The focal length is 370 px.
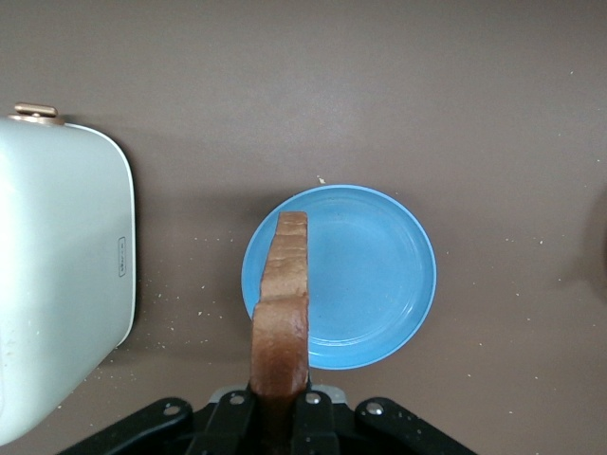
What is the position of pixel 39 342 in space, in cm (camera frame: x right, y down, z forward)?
(-17.5, 7.2, 23.8)

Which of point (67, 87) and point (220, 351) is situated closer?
point (67, 87)

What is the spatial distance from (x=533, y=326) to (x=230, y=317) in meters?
0.347

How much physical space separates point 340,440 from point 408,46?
35.5 cm

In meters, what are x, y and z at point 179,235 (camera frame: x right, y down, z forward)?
(-0.133, 0.004, 0.383)

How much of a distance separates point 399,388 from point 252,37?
412mm

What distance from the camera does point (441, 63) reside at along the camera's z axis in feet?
1.171

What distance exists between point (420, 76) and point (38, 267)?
356 millimetres

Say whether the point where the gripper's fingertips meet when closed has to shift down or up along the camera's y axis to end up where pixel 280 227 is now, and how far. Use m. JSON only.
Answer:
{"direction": "up", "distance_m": 0.065}

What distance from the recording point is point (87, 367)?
30.6 cm

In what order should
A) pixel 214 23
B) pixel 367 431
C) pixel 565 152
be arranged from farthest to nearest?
pixel 565 152 → pixel 214 23 → pixel 367 431

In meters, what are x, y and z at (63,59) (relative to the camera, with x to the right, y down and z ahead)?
(-0.229, -0.162, 0.342)

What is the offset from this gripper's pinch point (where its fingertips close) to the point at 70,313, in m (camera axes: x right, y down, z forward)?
(-0.162, -0.003, 0.101)

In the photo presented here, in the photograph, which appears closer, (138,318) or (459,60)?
(459,60)

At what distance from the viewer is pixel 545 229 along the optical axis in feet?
1.303

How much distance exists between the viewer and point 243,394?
0.119 metres

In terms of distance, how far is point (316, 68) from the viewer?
0.354 m

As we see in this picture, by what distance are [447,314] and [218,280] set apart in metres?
0.257

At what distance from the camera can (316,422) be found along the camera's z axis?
101mm

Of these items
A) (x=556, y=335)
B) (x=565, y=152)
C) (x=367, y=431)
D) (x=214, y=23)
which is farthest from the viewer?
(x=556, y=335)

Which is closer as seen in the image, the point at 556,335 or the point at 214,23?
the point at 214,23

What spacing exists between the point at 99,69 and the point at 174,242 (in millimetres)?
179

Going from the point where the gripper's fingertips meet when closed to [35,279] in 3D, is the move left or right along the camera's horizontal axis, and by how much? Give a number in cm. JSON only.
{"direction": "left", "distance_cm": 16.1}

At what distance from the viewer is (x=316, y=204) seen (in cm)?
37.0

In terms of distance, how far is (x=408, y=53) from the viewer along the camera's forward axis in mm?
354

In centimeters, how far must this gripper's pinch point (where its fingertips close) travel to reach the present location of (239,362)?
27.5

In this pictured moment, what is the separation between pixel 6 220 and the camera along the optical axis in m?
0.215
